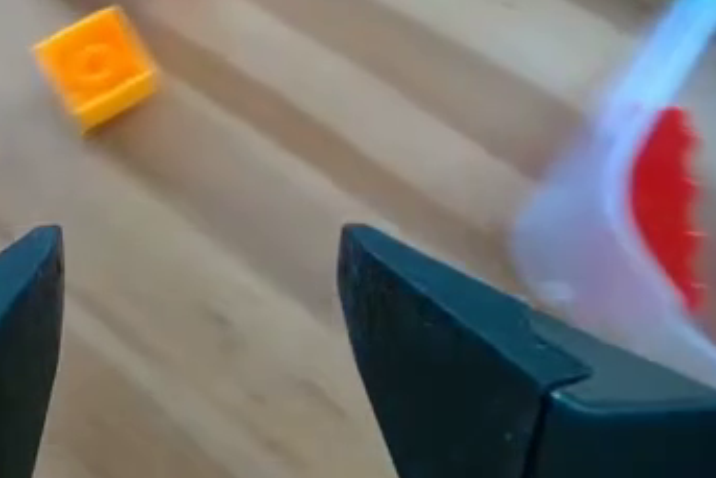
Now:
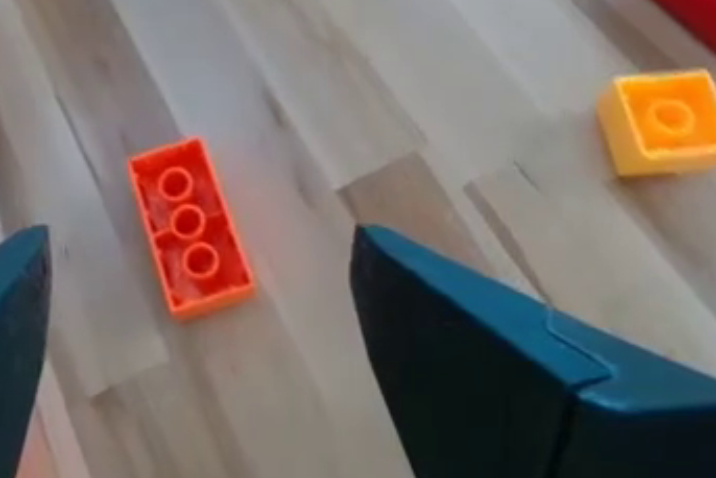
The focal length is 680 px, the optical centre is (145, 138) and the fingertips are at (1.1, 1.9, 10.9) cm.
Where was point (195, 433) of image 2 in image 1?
out of view
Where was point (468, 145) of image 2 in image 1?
out of view
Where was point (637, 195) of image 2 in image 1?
[109, 144]
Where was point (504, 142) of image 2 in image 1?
out of view
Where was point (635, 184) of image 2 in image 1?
[102, 136]
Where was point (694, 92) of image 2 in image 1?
[105, 32]
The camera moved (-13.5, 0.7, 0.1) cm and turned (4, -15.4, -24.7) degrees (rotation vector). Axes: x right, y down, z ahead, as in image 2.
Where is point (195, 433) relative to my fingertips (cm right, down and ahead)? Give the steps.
Match in image 1: out of view, so can't triangulate
Estimated depth: about 24.3 cm
Right of the camera = (x - centre x) * depth / focal length = (195 - 145) * 24.3 / 680 = 1.8 cm
Down from the camera = (y - centre y) * depth / focal length = (433 - 138) * 24.3 / 680 = 10.5 cm
From the fingertips = (right, down, depth) - fingertips = (1.8, 10.5, 24.3) - (1.1, 1.9, 10.9) = (0.7, 8.6, 13.4) cm
If I closed now, would that point be between the fingertips? no
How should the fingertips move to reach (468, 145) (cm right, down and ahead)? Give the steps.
Match in image 1: out of view, so can't triangulate
Estimated depth: about 27.3 cm
Right of the camera = (x - centre x) * depth / focal length = (468 - 145) * 27.3 / 680 = 13.0 cm
Down from the camera = (y - centre y) * depth / focal length = (145 - 138) * 27.3 / 680 = 0.3 cm
From the fingertips = (right, down, depth) - fingertips = (13.0, 0.3, 27.3) - (1.1, 1.9, 10.9) = (11.9, -1.6, 16.4) cm
If I closed now, would that point be between the fingertips? no
